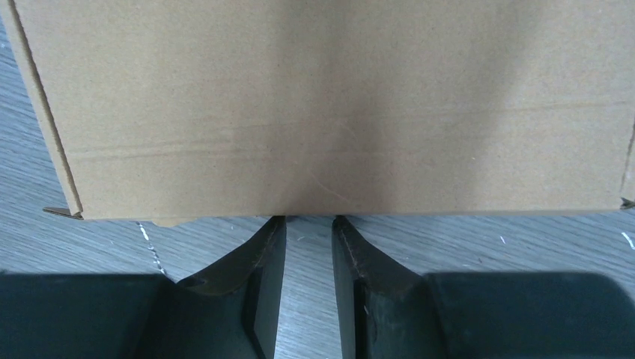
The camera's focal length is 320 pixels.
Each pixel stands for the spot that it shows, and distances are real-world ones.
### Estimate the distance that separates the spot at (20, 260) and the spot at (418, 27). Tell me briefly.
Best guess: 24.3 centimetres.

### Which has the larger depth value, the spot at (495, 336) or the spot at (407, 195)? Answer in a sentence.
The spot at (407, 195) is further away.

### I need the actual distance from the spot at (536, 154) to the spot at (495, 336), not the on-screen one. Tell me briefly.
Straight line: 10.7 centimetres.

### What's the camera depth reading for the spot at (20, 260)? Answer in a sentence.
It's about 18.9 centimetres away.

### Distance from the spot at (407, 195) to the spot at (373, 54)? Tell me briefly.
~5.3 centimetres

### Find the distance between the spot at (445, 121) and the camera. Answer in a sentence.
I'd estimate 11.4 centimetres.

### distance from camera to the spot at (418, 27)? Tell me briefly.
About 10.5 centimetres from the camera.

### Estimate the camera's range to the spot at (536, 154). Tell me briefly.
Close to 11.4 centimetres.

